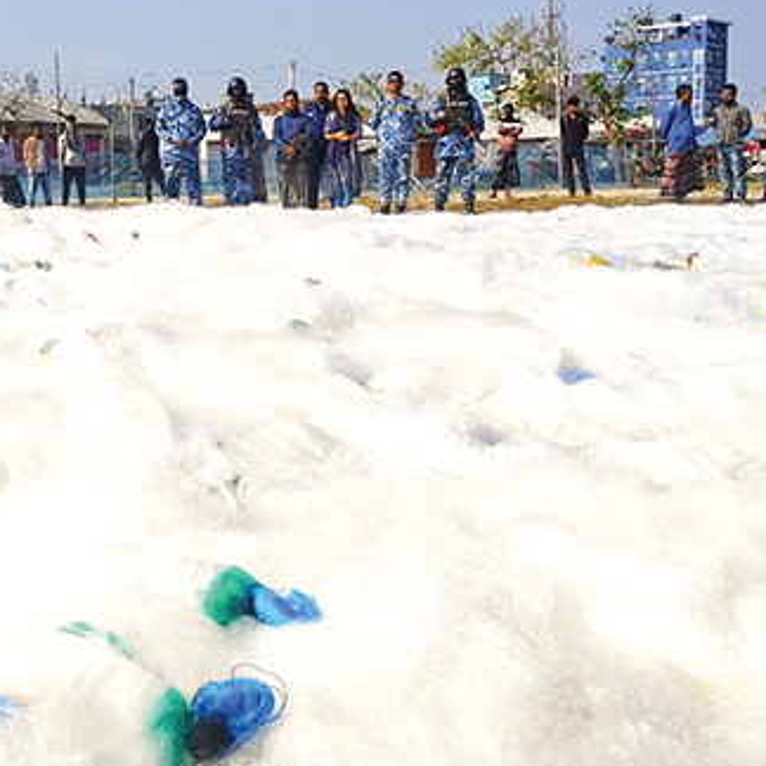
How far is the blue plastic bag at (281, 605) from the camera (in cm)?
167.1
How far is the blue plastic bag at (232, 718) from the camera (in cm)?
142.1
